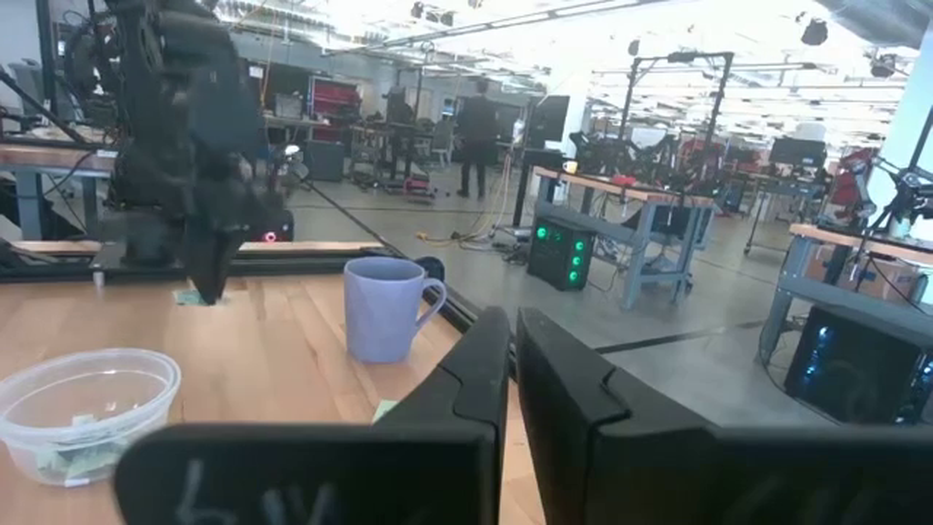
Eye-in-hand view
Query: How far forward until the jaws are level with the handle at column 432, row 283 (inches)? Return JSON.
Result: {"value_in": 16.1}
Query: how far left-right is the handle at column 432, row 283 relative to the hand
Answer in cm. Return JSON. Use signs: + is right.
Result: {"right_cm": -5.1}
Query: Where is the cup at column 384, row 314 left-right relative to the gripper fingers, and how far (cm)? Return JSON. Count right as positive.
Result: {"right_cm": -9.8}
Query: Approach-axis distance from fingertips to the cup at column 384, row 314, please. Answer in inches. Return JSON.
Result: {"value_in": 13.9}
